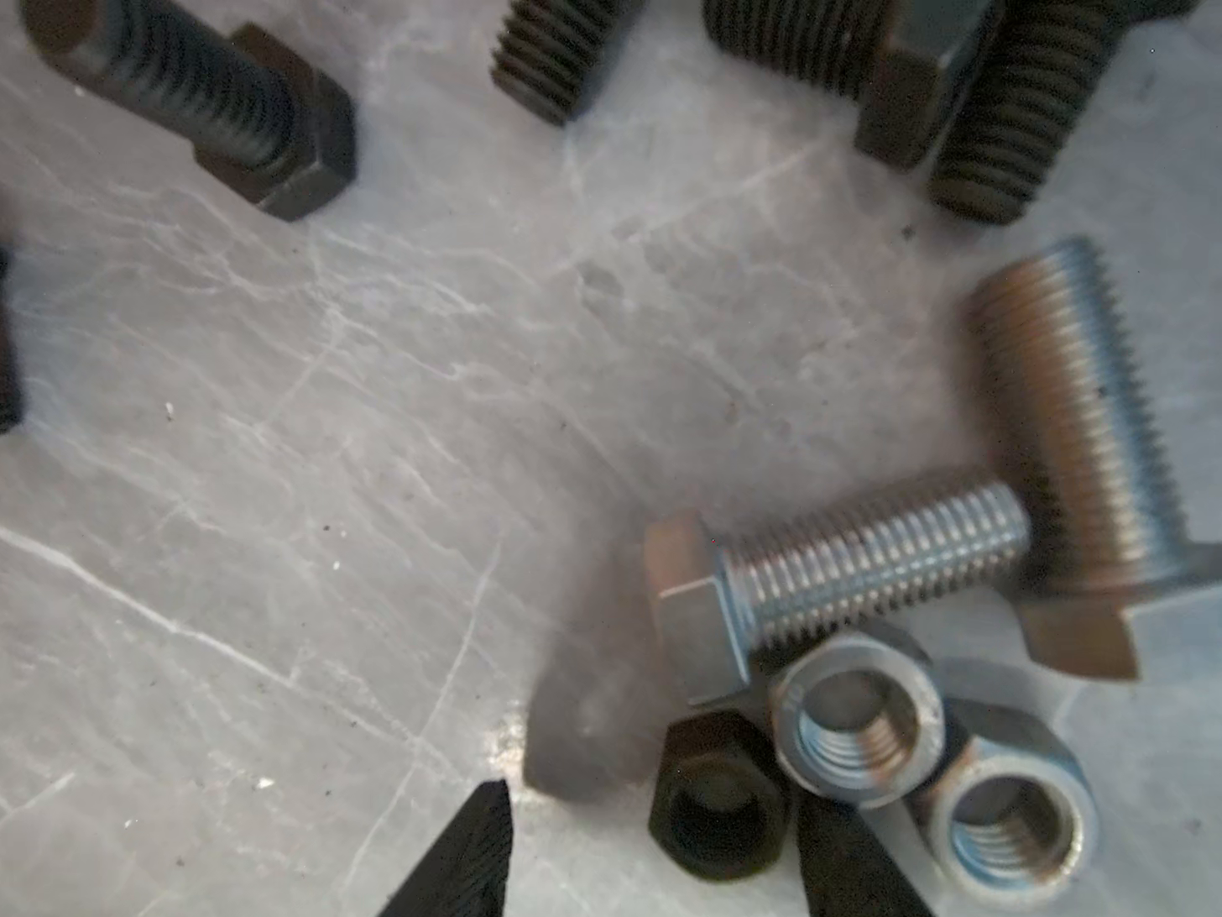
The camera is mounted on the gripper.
The scene depth at the matte black hex nut @ x=724, y=799 is 10 centimetres.
The matte black hex nut @ x=724, y=799 is roughly 2 centimetres across.
